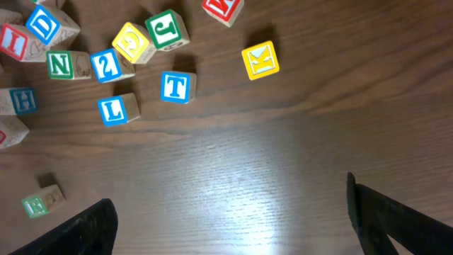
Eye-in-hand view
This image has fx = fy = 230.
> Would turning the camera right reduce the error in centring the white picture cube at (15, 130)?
no
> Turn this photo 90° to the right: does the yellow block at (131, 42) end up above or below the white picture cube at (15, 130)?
below
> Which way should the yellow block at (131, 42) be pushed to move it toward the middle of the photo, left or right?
right
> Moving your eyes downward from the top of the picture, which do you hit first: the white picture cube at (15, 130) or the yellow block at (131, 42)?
the yellow block
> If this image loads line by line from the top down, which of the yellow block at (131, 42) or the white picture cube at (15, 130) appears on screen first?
the yellow block
